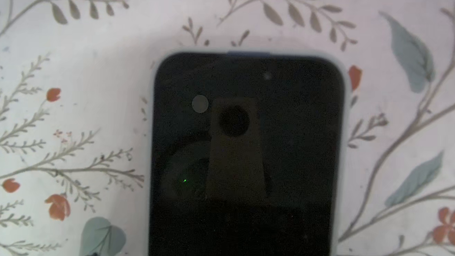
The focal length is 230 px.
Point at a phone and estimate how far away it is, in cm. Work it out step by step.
Location: (249, 118)
Endpoints: (149, 199), (337, 209)
Size in the image = √((337 - 149)² + (209 - 199)²) = 188 px
Physical size ≈ 7.2 cm
Depth = focal length · physical size / size in the image = 230 · 7.2 / 188 = 8.8 cm
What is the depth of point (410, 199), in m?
0.09
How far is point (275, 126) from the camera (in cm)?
8.8
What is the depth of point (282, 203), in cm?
8.9
